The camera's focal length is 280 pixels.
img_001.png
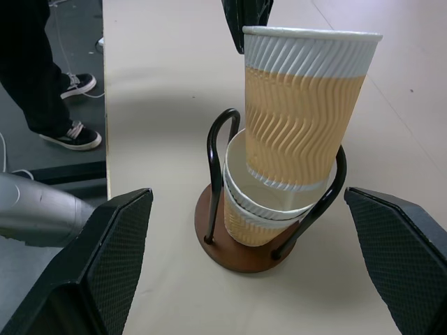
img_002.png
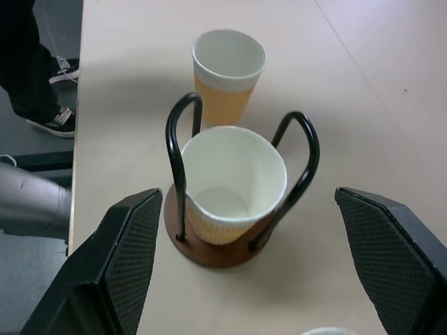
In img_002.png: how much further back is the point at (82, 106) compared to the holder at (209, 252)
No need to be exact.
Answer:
7cm
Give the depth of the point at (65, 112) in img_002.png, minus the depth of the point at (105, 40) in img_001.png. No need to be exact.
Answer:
76cm
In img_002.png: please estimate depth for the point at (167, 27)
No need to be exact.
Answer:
41cm
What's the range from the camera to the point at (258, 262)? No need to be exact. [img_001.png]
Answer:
26cm
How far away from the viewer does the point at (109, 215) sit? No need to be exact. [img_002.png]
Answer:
8cm
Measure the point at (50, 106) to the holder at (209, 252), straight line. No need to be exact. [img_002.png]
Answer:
114cm
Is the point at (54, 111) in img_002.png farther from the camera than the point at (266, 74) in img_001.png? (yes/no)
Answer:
yes
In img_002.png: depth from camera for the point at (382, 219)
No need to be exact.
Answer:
8cm
